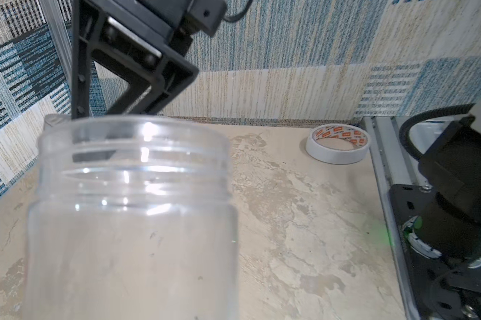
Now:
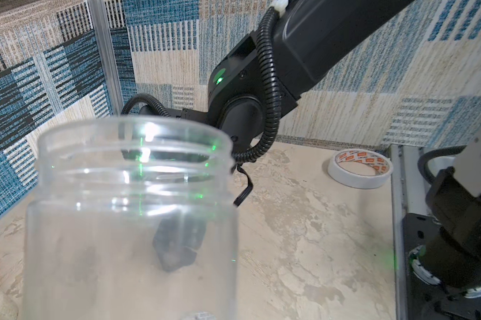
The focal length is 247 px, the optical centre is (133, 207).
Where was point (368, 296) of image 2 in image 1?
[369, 279]
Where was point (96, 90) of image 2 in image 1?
[56, 89]
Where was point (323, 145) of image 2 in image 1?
[297, 125]
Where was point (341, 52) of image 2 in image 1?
moved
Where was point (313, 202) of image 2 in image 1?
[296, 184]
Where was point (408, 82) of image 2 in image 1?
[375, 50]
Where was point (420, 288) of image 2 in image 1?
[421, 264]
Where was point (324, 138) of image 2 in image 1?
[298, 117]
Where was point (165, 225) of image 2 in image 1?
moved
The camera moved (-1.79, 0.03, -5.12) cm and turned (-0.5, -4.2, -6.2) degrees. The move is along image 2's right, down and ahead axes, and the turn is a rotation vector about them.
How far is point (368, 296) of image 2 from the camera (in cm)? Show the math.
Same point in image 1: (369, 279)
Lens distortion: small, but non-square pixels can throw off triangulation
Depth ~ 32.8 cm
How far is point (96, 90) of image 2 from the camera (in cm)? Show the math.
Same point in image 1: (56, 89)
Lens distortion: small, but non-square pixels can throw off triangulation
Depth ~ 79.9 cm
